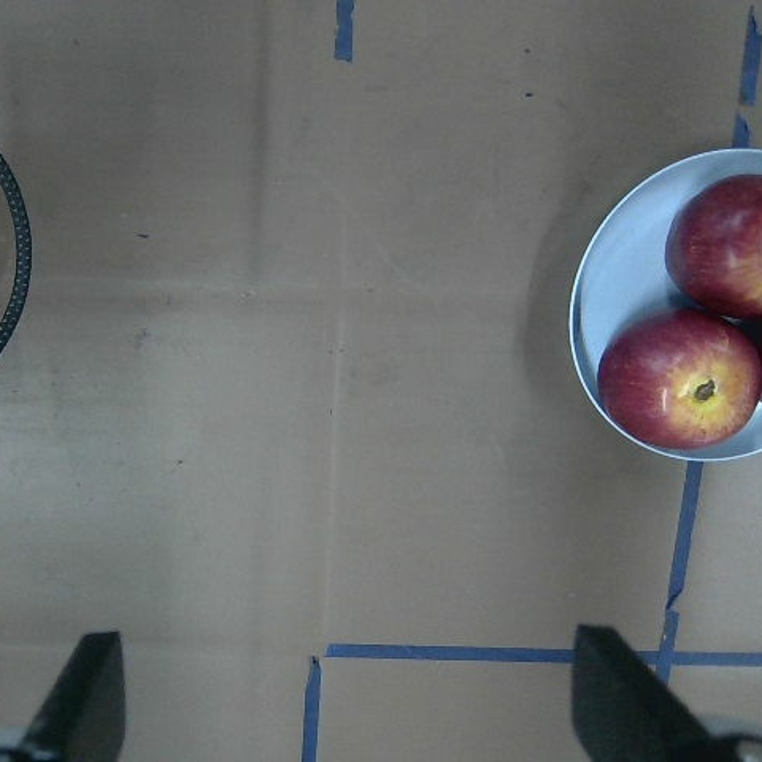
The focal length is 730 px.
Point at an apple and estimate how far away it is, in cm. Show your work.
Position in the image: (678, 377)
Opposite edges: (679, 310), (679, 448)
Apparent span = 448 - 310 = 138 px
Actual span ≈ 7.6 cm
Depth = focal length · actual span / apparent span = 730 · 7.6 / 138 = 40.2 cm
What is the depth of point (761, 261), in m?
0.376
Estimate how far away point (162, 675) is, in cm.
49.6
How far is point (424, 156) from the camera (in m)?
0.432
